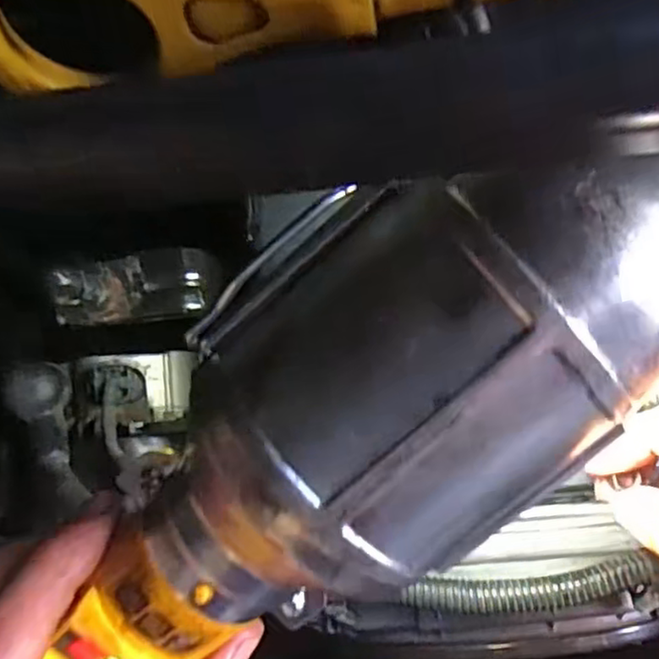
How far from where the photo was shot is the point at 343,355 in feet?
0.496

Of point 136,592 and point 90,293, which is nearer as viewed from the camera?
point 136,592

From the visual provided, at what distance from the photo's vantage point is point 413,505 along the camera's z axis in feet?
0.482

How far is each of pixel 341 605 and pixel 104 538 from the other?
0.146 metres

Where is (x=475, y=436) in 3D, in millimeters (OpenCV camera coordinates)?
(31, 23, 140)

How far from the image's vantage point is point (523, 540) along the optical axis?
0.297 meters

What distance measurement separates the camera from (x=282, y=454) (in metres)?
0.146

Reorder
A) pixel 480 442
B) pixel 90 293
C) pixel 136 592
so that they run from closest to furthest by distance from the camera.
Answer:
pixel 480 442 → pixel 136 592 → pixel 90 293

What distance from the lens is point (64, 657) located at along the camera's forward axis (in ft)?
0.576

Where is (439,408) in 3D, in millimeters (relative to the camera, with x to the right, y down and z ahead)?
(23, 16, 137)

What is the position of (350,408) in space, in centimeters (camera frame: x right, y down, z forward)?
(0.5, 1.7, 14.5)

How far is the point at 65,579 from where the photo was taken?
176mm

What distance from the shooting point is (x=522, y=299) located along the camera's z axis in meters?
0.133

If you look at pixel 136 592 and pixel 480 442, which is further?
pixel 136 592

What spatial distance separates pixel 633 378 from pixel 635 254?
0.096ft

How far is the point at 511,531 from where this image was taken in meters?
0.300

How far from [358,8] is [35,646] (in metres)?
0.158

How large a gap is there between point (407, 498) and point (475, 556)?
173 mm

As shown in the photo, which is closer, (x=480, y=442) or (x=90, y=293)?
(x=480, y=442)

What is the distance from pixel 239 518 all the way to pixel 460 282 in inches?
2.82

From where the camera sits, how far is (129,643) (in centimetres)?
17.6

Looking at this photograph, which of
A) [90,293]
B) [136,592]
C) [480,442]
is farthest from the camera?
[90,293]

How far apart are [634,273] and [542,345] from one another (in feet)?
0.113
